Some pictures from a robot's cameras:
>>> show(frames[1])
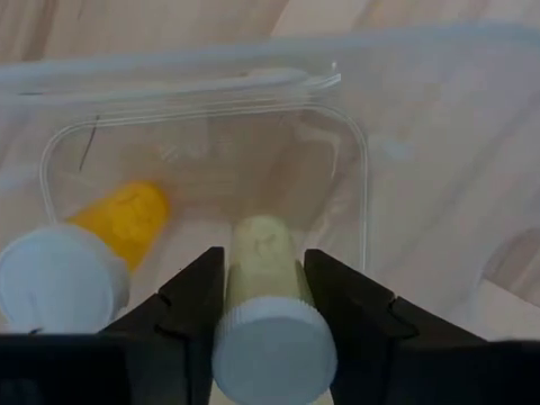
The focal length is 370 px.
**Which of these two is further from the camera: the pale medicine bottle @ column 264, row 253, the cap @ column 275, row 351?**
the pale medicine bottle

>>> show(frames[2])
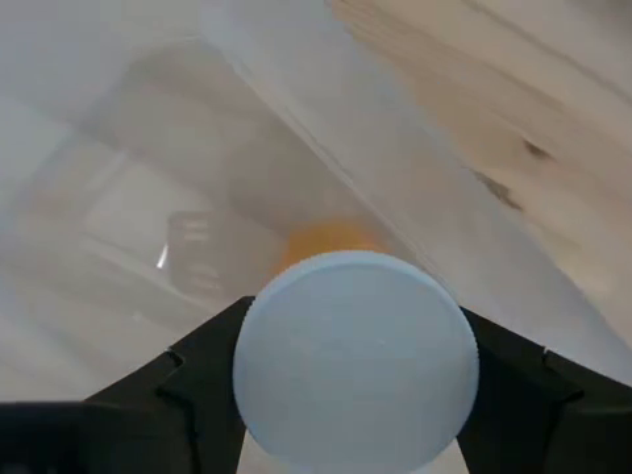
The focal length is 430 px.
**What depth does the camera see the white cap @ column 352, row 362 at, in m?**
0.075 meters

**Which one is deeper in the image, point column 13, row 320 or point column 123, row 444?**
point column 13, row 320

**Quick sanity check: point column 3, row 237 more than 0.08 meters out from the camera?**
yes

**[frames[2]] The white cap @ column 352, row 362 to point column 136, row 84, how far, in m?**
0.121 meters

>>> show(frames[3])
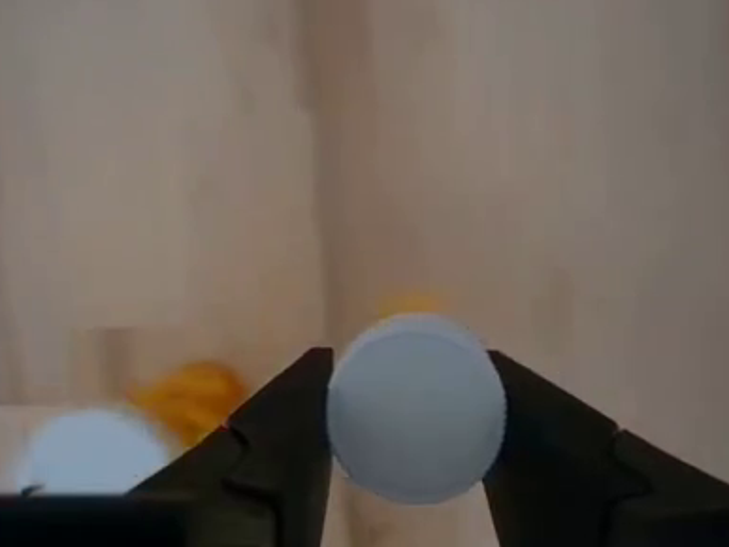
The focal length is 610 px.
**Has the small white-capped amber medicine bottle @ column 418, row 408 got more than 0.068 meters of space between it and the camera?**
yes

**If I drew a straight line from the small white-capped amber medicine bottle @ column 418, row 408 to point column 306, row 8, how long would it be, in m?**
0.153 meters

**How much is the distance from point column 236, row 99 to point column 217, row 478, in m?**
0.161 meters

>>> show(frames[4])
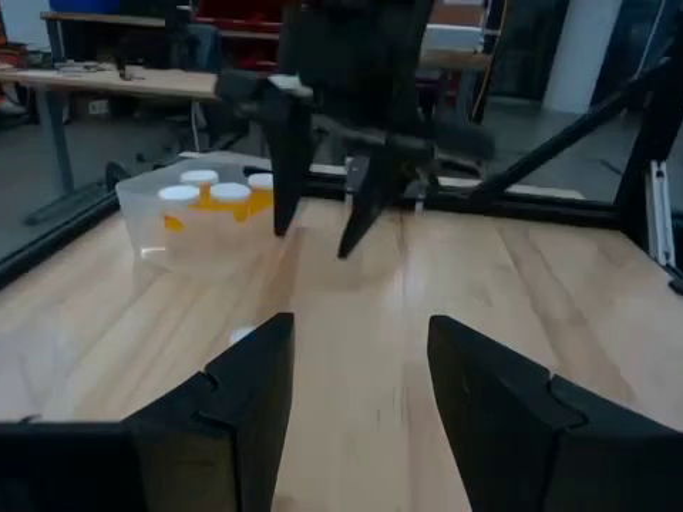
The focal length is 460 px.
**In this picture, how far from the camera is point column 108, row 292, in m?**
0.442 meters

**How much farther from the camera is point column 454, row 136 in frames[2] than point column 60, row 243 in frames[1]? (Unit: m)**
0.082 meters

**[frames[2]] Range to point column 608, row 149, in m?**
0.154 meters

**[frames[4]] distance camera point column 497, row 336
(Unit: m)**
0.433 meters

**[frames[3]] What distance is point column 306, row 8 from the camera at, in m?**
0.195 meters

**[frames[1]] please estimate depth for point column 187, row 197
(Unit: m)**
0.131 meters

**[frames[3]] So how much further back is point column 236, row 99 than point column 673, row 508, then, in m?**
0.143 meters

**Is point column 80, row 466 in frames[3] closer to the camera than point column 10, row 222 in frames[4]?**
yes

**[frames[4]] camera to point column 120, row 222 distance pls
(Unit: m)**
0.588 meters

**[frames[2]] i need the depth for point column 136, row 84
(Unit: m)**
0.143 meters

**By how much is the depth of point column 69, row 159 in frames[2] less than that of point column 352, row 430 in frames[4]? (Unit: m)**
0.172 meters

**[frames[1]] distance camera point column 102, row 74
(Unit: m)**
0.117 meters

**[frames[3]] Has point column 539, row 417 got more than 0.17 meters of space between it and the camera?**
no

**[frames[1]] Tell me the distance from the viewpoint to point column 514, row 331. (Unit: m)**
0.159 meters

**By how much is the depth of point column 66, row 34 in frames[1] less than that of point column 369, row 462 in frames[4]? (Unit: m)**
0.183 meters

